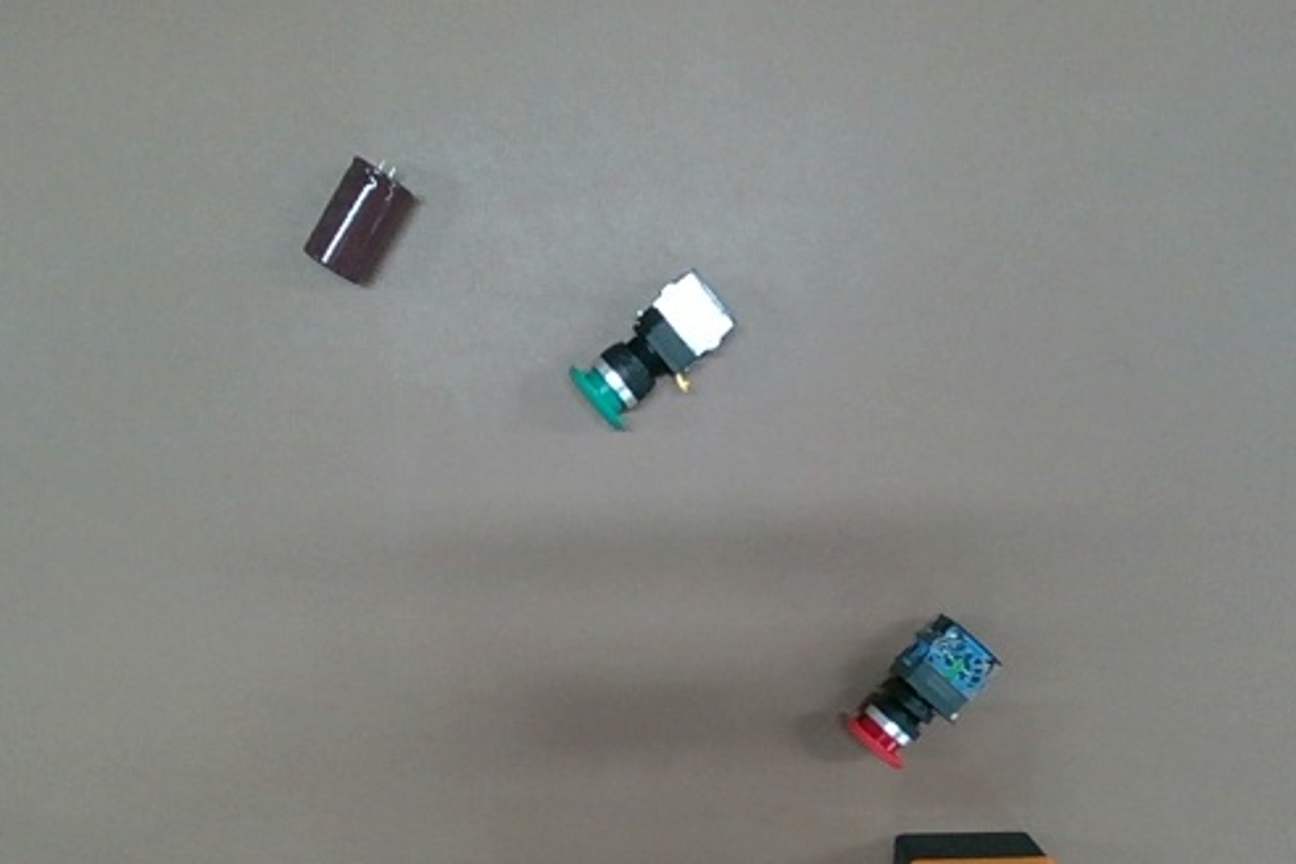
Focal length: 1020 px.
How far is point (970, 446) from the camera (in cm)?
52.0
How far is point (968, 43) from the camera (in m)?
0.479
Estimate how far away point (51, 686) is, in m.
0.545
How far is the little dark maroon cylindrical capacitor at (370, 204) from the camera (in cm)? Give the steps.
True span ≈ 5.3 cm
Endpoints: (334, 269), (391, 169)
Span in the image = √((391 - 334)² + (269 - 169)²) = 115 px
Distance from the camera = focal length · true span / span in the image = 1020 · 5.3 / 115 = 47.0 cm
